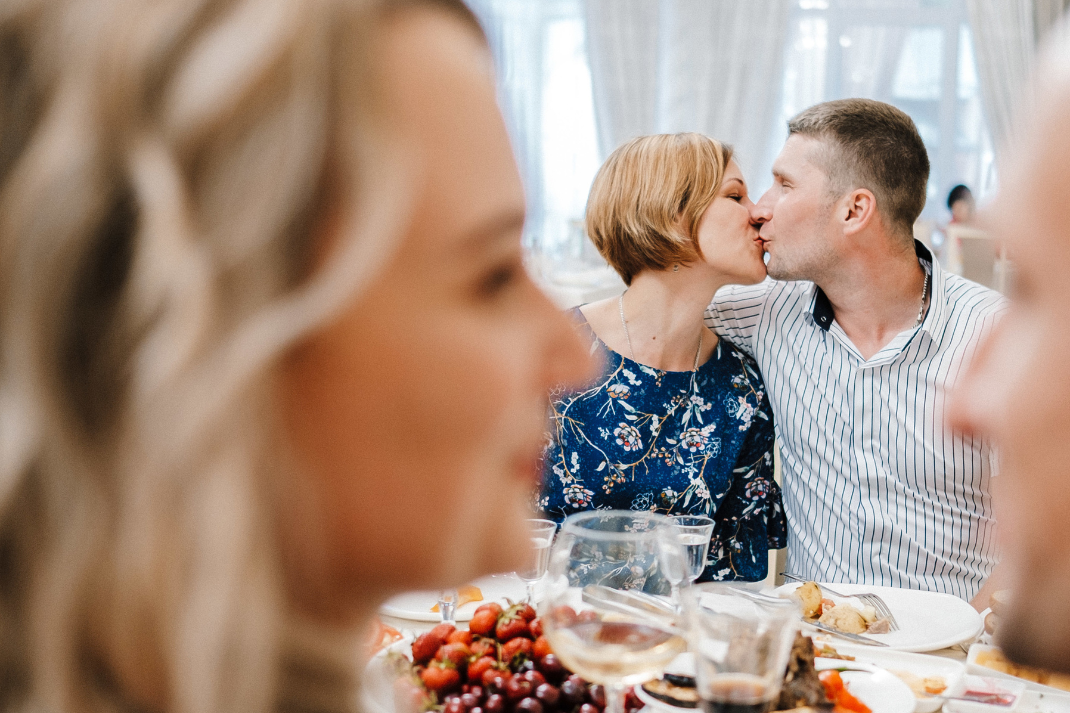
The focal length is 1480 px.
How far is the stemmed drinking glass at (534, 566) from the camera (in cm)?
159.1
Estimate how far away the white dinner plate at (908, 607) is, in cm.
159.0
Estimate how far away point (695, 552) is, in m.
1.593
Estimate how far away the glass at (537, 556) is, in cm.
159.1
